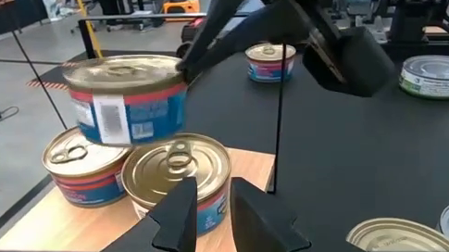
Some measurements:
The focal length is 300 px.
How far must the end effector move forward until its tips are level with the blue-and-red-labelled tin at (128, 98)? Give it in inches. Return JSON.
Answer:
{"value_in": 3}
End effector frame, image vertical: up or down toward the blue-and-red-labelled tin at (128, 98)? Return JSON.
Answer:
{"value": "up"}
Relative to the gripper, is the blue-and-red-labelled tin at (128, 98) on the left? Return JSON.
Answer:
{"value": true}
